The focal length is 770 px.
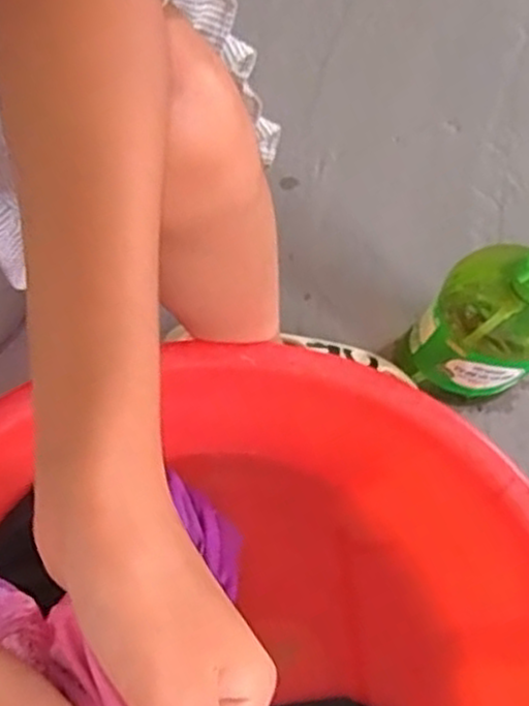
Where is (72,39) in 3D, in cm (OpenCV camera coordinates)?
(-6.7, -10.8, 27.0)

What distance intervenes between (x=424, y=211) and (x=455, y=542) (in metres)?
0.382

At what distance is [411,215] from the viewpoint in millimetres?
860

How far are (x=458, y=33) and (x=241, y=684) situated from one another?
89.9cm

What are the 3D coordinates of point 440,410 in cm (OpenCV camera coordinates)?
(13.4, 4.5, 59.3)

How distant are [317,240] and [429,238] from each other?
12.0 centimetres

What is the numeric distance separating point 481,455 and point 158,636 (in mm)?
427

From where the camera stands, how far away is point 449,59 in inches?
36.66

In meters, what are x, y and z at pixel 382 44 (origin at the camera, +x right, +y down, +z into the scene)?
(0.137, -0.360, 0.934)

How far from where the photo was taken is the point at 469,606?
662 millimetres

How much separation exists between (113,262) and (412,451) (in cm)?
42.2

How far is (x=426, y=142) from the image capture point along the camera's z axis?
0.891 m

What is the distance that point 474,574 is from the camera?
64.1 centimetres

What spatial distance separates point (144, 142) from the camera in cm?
27.3

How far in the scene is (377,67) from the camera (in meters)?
0.925

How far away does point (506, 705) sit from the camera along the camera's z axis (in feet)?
2.049

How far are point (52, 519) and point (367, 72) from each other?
2.645 feet

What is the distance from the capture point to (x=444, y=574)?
0.669 metres
